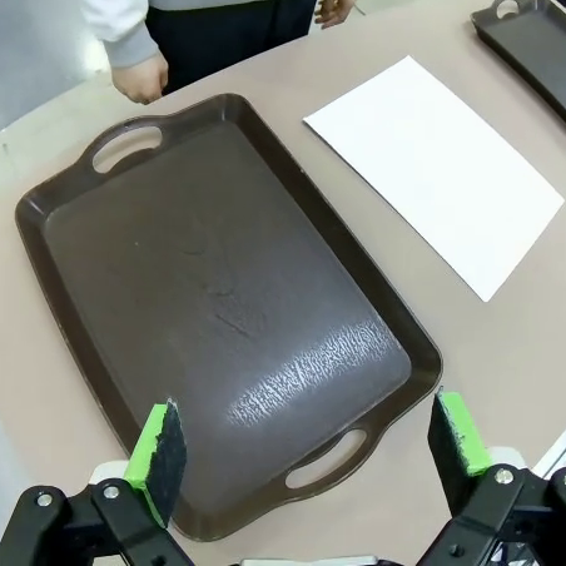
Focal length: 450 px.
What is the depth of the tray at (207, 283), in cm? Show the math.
Real size ~ 28.8 cm
Edges: (94, 392), (343, 226)
Size in pixels = sqrt((343 - 94)**2 + (392 - 226)**2) = 299 px
Distance = focal length * real size / size in pixels = 450 * 28.8 / 299 = 43.3 cm
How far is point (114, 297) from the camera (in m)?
0.416
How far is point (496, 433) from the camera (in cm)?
42.6
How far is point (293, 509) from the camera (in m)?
0.377
